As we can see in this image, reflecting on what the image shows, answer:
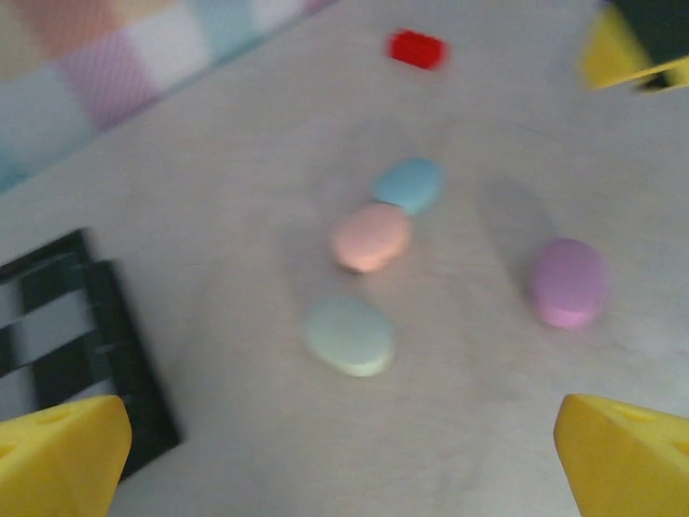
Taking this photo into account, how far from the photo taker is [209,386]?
273mm

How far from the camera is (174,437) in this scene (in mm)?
248

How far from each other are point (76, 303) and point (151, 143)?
0.786 ft

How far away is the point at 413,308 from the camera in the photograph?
290mm

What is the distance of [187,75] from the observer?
0.552m

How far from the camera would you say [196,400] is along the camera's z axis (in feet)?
0.881

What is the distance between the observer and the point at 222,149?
1.423 feet

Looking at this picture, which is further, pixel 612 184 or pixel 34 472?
pixel 612 184

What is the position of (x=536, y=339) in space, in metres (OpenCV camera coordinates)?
(0.125, 0.050, 0.265)

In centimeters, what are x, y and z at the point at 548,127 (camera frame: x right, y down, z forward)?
(19.6, -12.3, 39.1)

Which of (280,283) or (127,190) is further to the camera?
(127,190)

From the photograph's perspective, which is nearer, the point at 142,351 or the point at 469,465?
the point at 469,465

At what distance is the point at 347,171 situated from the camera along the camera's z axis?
387mm

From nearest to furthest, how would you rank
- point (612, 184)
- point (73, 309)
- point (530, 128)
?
point (73, 309)
point (612, 184)
point (530, 128)

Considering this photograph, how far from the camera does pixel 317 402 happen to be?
0.258 meters

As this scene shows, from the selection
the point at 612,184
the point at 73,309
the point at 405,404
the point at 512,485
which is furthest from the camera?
the point at 612,184

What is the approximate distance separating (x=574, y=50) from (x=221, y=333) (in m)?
0.482

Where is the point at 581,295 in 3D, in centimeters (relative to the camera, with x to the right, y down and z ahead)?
(14.9, 2.2, 25.6)

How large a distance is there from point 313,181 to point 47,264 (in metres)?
0.218

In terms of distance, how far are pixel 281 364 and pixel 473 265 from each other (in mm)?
152

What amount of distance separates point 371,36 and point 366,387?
1.541 feet

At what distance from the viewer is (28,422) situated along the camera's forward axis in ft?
0.251

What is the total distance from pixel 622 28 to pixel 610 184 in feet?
0.596
